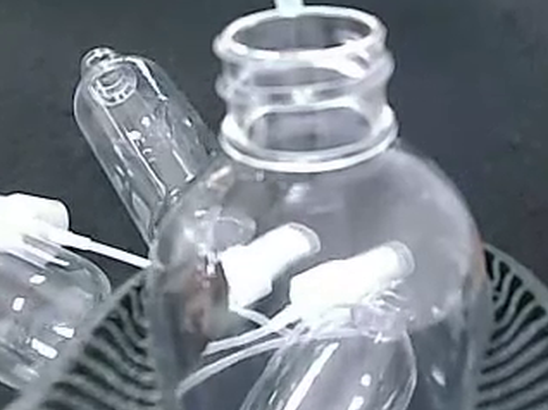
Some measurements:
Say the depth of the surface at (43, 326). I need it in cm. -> 26.4 centimeters
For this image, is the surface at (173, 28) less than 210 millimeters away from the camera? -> no
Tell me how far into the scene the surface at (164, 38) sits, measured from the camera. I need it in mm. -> 386 millimeters
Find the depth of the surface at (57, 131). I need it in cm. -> 33.7 centimeters
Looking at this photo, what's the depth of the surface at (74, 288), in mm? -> 268 millimeters
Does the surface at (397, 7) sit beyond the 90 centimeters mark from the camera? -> no
